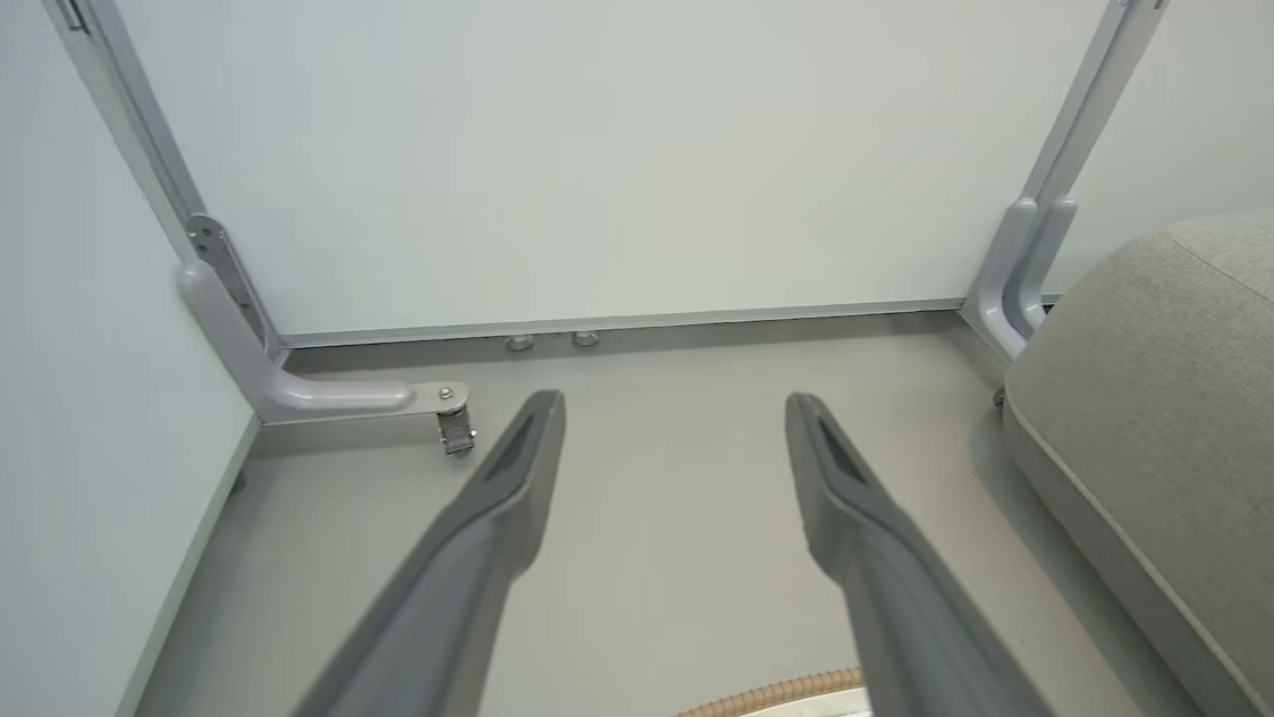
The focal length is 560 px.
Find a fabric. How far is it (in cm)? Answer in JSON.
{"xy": [1195, 379], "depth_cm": 41.8}
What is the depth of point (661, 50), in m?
0.534
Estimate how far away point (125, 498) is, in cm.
38.8
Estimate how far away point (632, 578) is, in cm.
55.6
